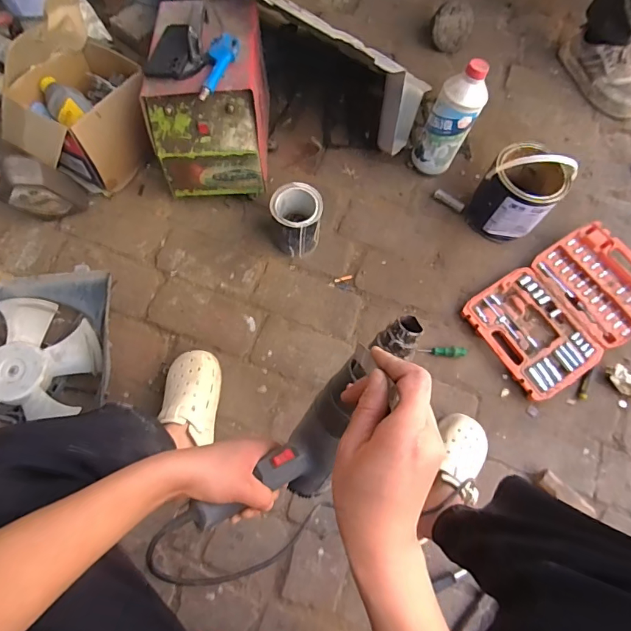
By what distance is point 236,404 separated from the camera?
86.2 centimetres

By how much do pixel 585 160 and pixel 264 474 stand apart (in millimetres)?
1145

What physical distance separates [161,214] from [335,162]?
1.441ft

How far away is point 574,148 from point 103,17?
1.32 metres

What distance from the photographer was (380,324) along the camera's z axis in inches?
36.78

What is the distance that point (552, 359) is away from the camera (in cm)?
90.8

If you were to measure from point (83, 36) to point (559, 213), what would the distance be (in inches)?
46.90

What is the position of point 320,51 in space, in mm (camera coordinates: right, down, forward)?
(11, -728, 1207)

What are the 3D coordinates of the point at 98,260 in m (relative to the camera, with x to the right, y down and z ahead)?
(-0.492, -0.124, 0.967)

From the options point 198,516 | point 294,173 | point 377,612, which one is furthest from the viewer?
point 294,173

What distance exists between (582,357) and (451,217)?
0.41 m

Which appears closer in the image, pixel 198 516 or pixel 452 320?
pixel 198 516

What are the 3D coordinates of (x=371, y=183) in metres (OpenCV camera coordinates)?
(0.136, -0.321, 1.065)

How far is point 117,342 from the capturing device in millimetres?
887

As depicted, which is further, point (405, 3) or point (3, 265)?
point (405, 3)

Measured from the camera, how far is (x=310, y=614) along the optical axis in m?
0.73

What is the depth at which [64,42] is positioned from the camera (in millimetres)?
920

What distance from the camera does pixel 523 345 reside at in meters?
0.92

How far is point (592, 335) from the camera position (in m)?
0.93

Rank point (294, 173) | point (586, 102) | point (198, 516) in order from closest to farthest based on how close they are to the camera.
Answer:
point (198, 516)
point (294, 173)
point (586, 102)

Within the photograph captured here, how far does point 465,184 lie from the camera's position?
1.07 meters

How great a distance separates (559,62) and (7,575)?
5.109ft

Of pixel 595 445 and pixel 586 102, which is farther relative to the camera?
pixel 586 102
